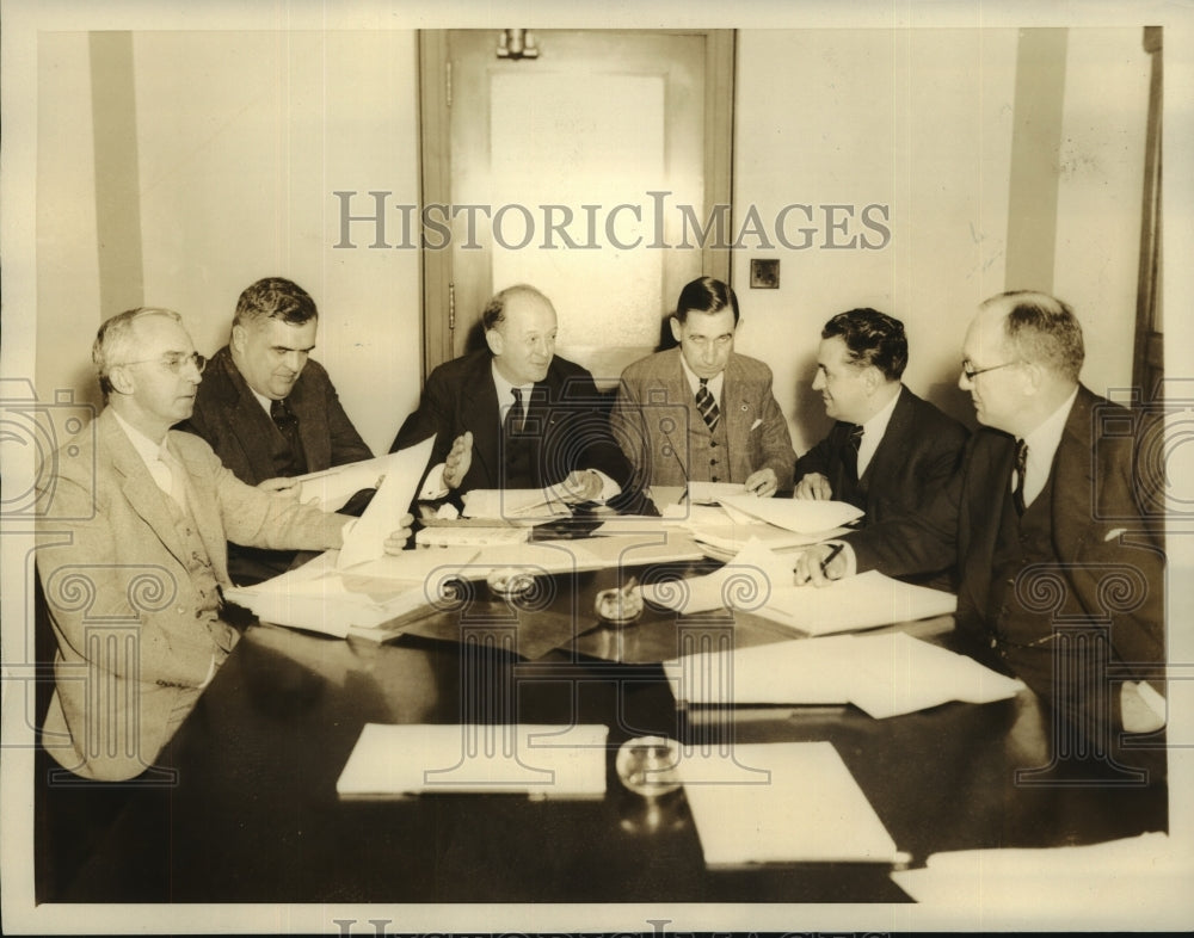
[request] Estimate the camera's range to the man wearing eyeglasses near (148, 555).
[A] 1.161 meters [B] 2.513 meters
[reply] B
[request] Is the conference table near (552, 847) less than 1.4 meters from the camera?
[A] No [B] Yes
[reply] A
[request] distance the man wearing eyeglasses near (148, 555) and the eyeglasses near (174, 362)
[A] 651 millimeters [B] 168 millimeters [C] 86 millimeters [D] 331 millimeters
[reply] D
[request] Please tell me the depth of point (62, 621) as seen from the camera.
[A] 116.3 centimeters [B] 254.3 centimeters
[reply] B
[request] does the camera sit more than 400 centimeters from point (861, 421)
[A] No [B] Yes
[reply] A
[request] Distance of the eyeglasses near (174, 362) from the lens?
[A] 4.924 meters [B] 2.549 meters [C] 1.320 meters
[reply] B
